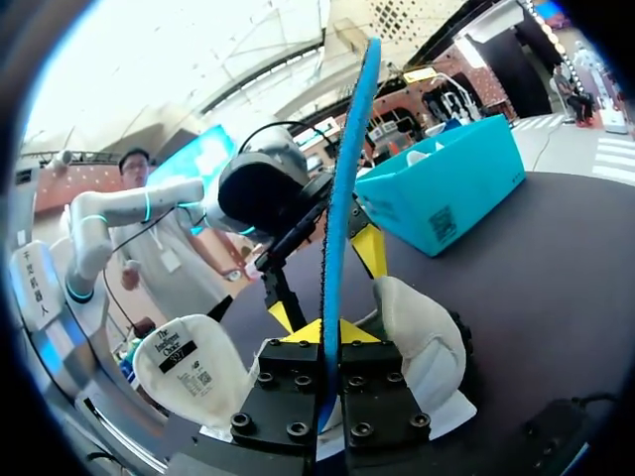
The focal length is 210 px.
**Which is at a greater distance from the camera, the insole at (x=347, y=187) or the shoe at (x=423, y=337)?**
I think the shoe.

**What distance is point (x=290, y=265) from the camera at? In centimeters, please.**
76.4 centimeters or so.

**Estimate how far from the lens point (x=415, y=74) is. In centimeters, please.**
Depth: 405.4 centimeters.

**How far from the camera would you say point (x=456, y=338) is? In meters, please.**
0.097 meters.

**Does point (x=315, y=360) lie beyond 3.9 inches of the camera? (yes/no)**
no

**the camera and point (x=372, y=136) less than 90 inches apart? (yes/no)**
no

